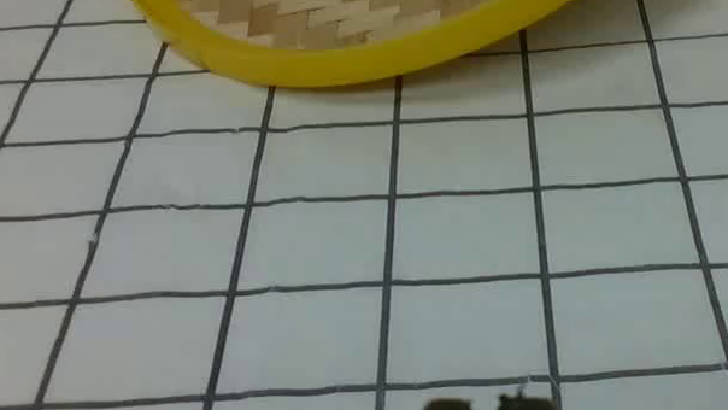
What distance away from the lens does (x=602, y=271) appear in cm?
32.1

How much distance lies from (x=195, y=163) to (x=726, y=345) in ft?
0.62

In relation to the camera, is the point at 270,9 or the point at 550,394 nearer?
the point at 550,394

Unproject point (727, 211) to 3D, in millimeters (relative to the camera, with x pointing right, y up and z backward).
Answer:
(114, -2, -335)

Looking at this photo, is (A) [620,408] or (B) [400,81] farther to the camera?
(B) [400,81]

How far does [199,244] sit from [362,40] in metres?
0.10

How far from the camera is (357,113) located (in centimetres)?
39.3

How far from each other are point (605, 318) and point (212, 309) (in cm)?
11.6

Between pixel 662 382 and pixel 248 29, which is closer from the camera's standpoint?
pixel 662 382

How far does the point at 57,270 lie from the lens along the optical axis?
0.35 meters

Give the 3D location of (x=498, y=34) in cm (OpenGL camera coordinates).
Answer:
(4.7, 5.9, -37.5)

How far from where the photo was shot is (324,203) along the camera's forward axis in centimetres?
35.8

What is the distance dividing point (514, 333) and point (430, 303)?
27 mm

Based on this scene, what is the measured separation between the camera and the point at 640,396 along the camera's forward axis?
28.6cm

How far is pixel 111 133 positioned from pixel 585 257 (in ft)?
0.58

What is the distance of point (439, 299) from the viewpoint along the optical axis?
321 mm

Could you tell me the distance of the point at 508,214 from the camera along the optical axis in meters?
0.34

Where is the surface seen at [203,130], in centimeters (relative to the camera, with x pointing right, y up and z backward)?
(-5.7, 2.6, -39.4)

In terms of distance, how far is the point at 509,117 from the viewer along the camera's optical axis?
1.253 feet

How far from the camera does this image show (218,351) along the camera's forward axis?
0.32 metres

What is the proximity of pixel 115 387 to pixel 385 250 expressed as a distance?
0.290 feet
